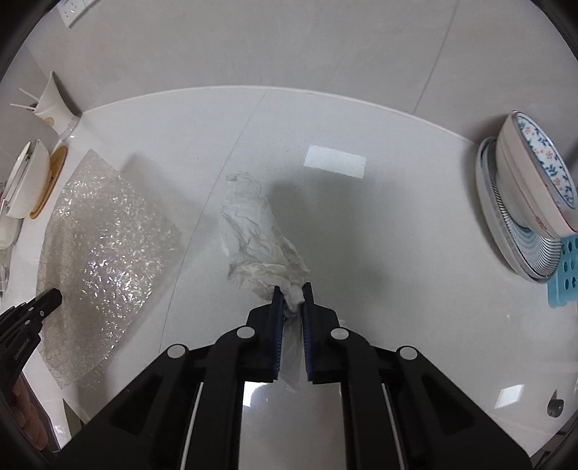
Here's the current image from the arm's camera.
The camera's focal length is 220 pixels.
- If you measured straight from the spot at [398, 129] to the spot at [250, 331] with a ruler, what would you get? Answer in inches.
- Around 10.3 inches.
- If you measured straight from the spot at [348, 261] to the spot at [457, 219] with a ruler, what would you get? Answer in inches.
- Around 5.2 inches.
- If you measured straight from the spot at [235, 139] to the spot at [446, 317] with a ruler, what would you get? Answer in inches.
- Around 11.0 inches.
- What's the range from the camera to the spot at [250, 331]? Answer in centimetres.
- Roughly 7.5 centimetres.
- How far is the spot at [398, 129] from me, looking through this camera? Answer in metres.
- Looks like 0.224 metres.
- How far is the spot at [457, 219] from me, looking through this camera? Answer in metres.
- It's 0.187 metres away.
